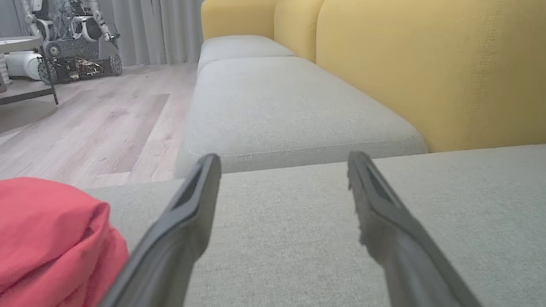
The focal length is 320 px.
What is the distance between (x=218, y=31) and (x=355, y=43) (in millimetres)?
1915

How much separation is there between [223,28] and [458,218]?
2731 mm

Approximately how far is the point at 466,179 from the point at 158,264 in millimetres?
470

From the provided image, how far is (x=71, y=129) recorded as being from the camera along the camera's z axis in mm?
1729

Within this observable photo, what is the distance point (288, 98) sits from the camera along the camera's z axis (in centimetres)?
86.3

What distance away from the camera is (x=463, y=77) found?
64.5 cm

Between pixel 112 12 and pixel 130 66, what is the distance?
559mm

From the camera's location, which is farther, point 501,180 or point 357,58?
point 357,58

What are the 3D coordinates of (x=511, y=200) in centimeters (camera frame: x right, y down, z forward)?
(29.2, 5.8, 38.3)

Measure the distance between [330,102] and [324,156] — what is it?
23.0 cm

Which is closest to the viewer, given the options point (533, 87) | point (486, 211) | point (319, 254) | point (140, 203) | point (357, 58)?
point (319, 254)

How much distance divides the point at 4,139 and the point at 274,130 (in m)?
1.66

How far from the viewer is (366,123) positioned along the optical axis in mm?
729

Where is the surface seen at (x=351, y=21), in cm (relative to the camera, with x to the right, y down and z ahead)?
(29.2, -49.4, 116.4)

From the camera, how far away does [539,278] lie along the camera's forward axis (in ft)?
0.91

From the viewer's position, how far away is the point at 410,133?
0.72 m

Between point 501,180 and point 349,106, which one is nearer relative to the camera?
point 501,180

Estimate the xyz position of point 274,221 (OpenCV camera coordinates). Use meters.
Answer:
(0.002, 0.077, 0.372)

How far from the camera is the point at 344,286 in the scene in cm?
28.3

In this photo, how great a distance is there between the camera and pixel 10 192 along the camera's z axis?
0.867 feet

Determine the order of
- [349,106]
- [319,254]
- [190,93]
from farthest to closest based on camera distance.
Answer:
1. [190,93]
2. [349,106]
3. [319,254]

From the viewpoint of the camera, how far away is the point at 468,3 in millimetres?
624

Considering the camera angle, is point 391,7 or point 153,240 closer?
point 153,240
